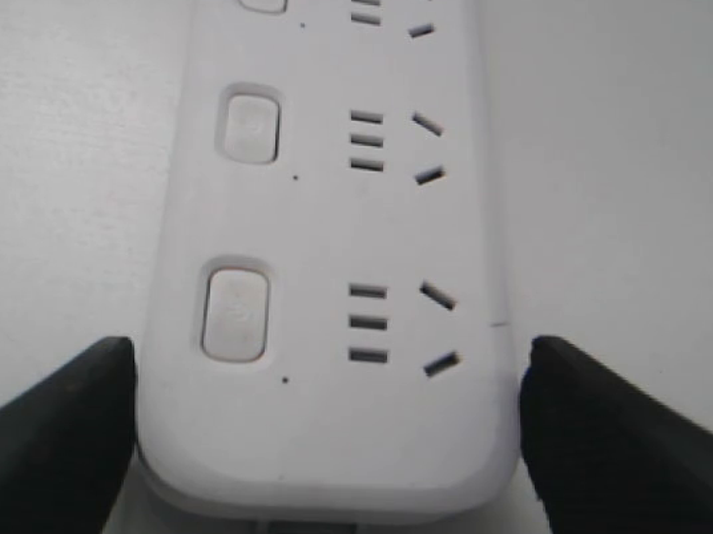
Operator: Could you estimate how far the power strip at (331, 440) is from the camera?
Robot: About 110 mm from the camera.
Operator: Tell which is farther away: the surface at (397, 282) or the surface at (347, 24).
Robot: The surface at (347, 24) is farther.
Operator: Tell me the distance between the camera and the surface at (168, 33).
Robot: 179 mm, roughly.
